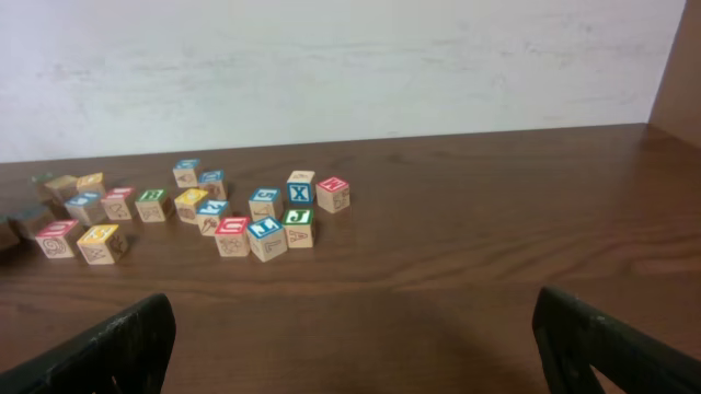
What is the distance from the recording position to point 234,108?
58.5cm

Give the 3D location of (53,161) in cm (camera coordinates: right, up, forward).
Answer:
(-52.1, 6.0, 62.3)

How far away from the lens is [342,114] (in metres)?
0.60

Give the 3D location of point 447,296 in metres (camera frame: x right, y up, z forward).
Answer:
(0.088, -0.088, 0.311)

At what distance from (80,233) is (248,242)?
0.20 m

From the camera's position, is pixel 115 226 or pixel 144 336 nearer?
pixel 144 336

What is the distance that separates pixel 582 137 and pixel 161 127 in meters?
0.70

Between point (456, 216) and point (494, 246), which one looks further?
point (456, 216)

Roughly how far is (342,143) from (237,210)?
0.23 m

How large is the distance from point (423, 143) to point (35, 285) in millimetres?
530

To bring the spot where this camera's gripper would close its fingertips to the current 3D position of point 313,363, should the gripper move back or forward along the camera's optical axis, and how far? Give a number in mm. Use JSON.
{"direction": "forward", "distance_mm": 169}

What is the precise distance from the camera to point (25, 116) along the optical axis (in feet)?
1.90

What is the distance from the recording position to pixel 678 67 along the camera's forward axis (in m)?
0.55

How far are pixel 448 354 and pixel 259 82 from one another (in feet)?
1.56

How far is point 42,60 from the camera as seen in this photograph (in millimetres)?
535

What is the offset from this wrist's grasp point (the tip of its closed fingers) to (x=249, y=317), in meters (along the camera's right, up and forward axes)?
(-0.084, -0.071, 0.211)

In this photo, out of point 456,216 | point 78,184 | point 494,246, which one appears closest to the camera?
point 494,246

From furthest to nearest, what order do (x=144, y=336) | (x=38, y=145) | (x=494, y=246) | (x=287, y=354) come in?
(x=38, y=145), (x=494, y=246), (x=287, y=354), (x=144, y=336)

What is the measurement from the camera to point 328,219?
42.3 centimetres

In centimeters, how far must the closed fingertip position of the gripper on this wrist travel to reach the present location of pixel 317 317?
21.8

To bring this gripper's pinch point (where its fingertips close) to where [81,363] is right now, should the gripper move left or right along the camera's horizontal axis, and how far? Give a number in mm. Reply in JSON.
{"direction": "left", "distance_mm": 48}

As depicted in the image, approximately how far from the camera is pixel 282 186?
0.49m

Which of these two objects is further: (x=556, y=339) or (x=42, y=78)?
(x=42, y=78)

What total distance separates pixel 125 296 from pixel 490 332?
1.083ft

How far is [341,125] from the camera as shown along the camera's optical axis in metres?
0.61

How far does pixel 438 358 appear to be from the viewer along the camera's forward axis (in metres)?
0.26

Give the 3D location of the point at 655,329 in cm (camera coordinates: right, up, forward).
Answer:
(23.5, -10.3, 26.8)
